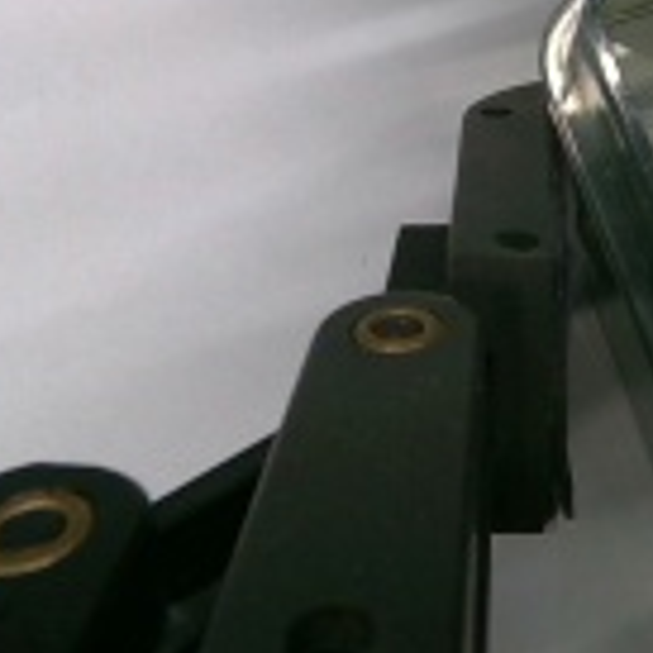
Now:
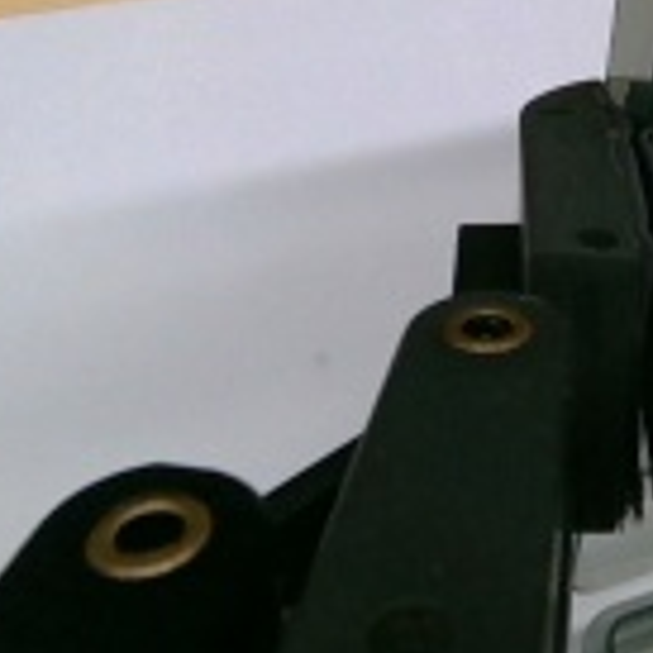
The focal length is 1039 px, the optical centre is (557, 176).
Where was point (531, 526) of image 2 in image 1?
on the gripper
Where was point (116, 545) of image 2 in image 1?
on the gripper
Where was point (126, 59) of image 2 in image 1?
out of view
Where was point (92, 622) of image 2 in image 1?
on the gripper
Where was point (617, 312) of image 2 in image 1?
on the gripper
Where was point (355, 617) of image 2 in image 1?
on the gripper
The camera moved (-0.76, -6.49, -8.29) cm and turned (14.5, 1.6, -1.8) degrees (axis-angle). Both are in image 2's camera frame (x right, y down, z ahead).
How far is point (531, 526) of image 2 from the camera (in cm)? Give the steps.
Match in image 1: it moves with the camera, so can't triangulate
Estimated depth ≈ 5.6 cm
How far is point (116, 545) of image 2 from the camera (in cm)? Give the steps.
Match in image 1: it moves with the camera, so can't triangulate
Estimated depth ≈ 5.9 cm
